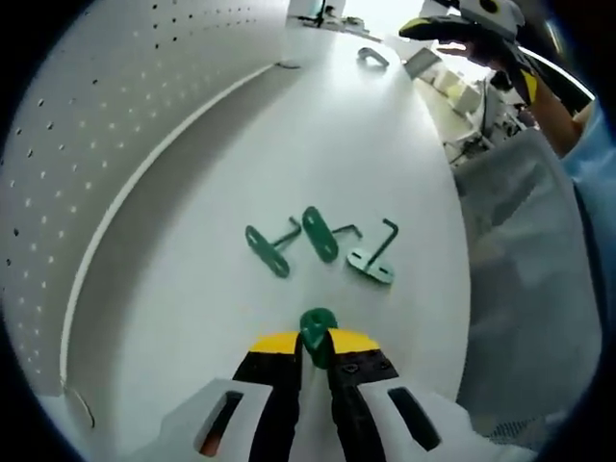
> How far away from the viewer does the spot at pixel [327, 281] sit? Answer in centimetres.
~14.9 cm
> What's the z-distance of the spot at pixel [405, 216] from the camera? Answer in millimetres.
~192 mm
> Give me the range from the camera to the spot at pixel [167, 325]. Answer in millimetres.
~111 mm
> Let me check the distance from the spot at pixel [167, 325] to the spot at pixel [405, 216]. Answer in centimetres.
~23.2 cm
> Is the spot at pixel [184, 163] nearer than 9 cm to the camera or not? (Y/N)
N
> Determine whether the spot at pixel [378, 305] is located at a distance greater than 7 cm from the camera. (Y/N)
Y
